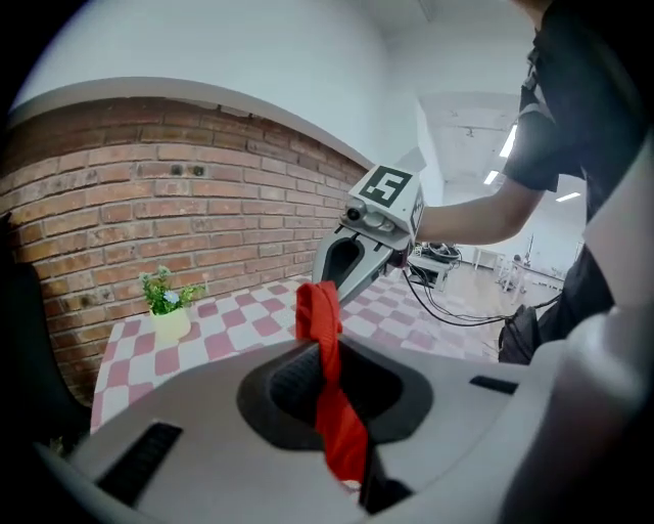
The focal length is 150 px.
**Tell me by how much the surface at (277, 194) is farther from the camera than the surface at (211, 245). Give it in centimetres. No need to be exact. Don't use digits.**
Fourteen centimetres

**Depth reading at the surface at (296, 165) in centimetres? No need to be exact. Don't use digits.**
Sixty-three centimetres

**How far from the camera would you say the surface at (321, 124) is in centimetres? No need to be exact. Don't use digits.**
Fifty centimetres

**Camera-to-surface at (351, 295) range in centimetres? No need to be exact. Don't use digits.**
Seventeen centimetres

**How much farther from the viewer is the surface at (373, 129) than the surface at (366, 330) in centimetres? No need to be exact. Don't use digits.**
Thirty-four centimetres

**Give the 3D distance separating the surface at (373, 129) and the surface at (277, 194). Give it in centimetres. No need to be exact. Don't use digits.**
Seventy-four centimetres

